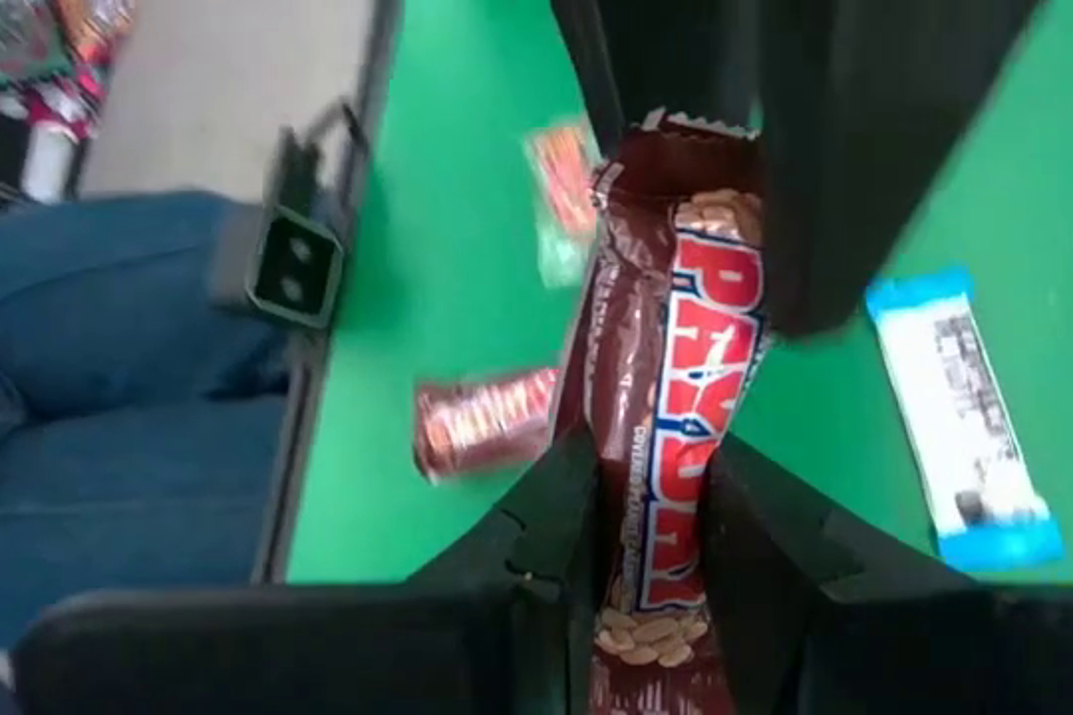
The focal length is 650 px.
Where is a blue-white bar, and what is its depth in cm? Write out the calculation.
Location: (958, 406)
Edge pixels: (922, 277), (1006, 569)
Apparent size = √((1006 - 922)² + (569 - 277)²) = 304 px
True size ≈ 9.7 cm
Distance = focal length · true size / apparent size = 650 · 9.7 / 304 = 20.7 cm
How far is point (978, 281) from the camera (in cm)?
21.9
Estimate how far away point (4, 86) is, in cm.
164.1
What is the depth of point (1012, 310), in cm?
21.3
